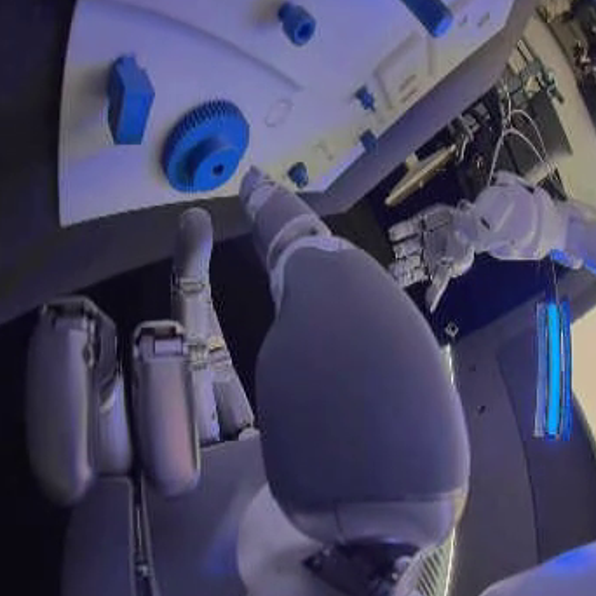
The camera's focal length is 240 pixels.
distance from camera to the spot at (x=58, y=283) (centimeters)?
roughly 13.0 centimeters

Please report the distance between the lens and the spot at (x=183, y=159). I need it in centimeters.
roughly 12.2 centimeters

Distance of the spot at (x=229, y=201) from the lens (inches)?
roughly 10.1 inches

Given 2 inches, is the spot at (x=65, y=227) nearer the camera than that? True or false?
false

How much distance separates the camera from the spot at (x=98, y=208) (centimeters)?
roughly 11.2 centimeters

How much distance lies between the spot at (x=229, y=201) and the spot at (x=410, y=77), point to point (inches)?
roughly 9.7 inches

